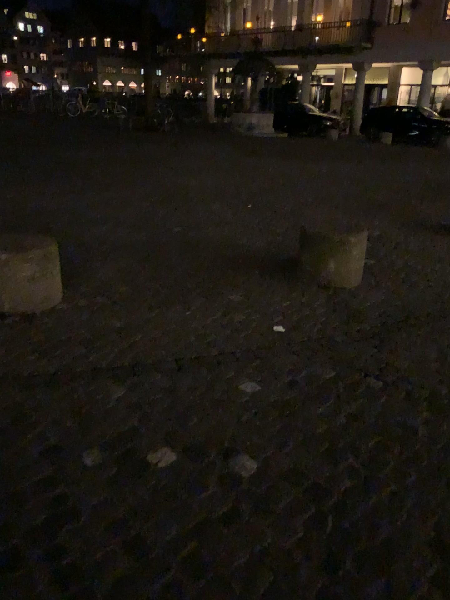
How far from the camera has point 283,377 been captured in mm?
2467

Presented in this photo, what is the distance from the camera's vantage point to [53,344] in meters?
2.74

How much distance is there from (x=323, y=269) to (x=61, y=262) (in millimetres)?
2043

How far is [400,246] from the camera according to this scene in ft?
14.9

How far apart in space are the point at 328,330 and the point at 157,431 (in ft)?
4.49

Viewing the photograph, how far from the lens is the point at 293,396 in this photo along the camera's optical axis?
229 cm

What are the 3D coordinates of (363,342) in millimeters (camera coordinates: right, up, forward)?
(804, -282, 2865)

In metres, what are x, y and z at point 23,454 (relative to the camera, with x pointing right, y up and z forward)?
(-0.76, -0.61, 1.89)

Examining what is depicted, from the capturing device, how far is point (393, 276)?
3850 millimetres

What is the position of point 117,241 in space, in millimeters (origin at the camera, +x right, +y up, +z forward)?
(-965, 470, 4484)

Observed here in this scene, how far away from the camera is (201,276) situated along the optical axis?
3727 millimetres

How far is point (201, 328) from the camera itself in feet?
9.72

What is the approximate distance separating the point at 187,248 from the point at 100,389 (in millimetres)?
2191

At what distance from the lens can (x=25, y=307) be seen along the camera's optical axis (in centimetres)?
306

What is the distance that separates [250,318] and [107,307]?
0.93m

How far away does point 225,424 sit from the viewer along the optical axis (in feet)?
6.83

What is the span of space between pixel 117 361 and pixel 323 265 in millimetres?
1696
